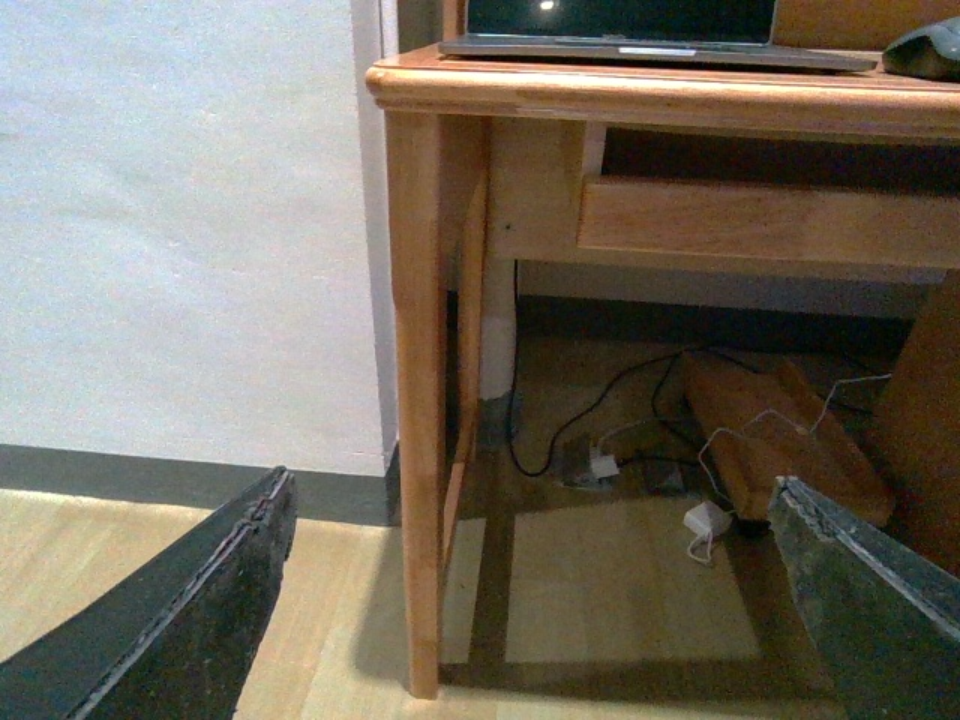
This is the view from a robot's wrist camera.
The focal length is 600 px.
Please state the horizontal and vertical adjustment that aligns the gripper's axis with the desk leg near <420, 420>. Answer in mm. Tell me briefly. Shift 60 millimetres to the left and 236 millimetres down.
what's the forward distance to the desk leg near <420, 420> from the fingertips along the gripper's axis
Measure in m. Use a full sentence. Along where the gripper points, the separation between its tips and the desk leg near <420, 420> is 0.359 metres.
